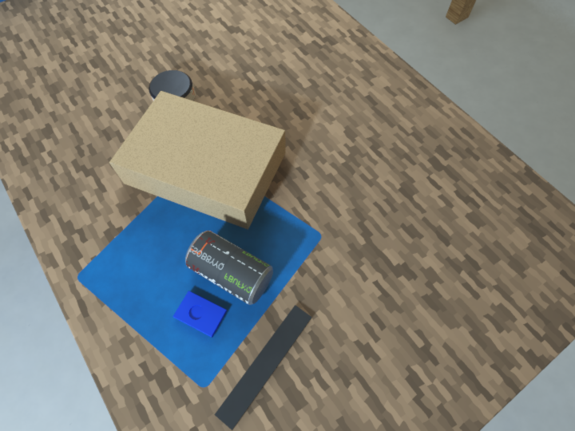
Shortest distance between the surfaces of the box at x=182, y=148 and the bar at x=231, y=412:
151 mm
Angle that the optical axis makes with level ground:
63 deg
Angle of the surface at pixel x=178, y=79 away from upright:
90 deg
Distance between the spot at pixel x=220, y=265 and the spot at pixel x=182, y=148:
218 mm
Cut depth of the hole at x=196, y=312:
3 mm
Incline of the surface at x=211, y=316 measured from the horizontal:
0 deg
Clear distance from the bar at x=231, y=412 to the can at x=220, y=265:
49 mm
